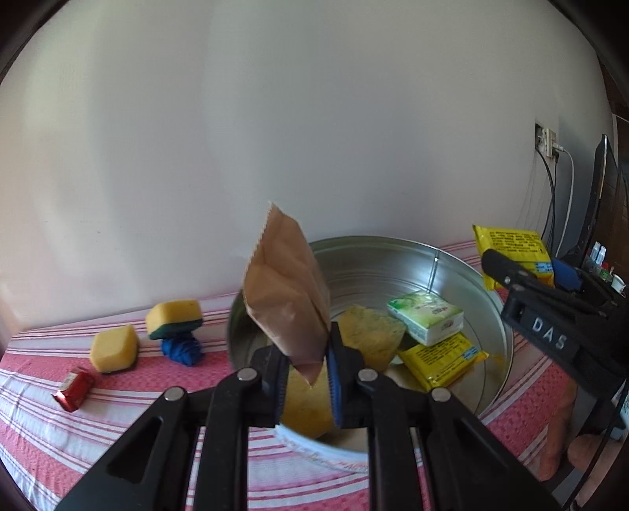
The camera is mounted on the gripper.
Along the viewing direction, how far away is the spot at pixel column 190, row 351? Roughly is fine. Spell it out.
Answer:
Two hundred thirteen millimetres.
Answer this for the image: the spot at pixel column 321, row 333 closer to the camera than the spot at pixel column 513, row 227? Write 1 for yes and 0 for no.
Answer:
1
The spot at pixel column 321, row 333 to the spot at pixel column 259, row 151, how far? Roughly is fine. Spell it out.
Answer:
Two hundred twenty-nine millimetres.
What's the depth of the spot at pixel column 259, row 151 in this frame? Roughly is fine. Spell it out.
Answer:
Two hundred fifty-one millimetres.
I'm wondering how far the spot at pixel column 174, row 294 is from the spot at pixel column 513, row 227. Roughly is fine. Spell it out.
Answer:
Seven hundred forty-six millimetres.
How far off is the spot at pixel column 267, row 190 from whoever took this picture? Roughly is fine. Spell it out.
Answer:
Two hundred seventy-eight millimetres.
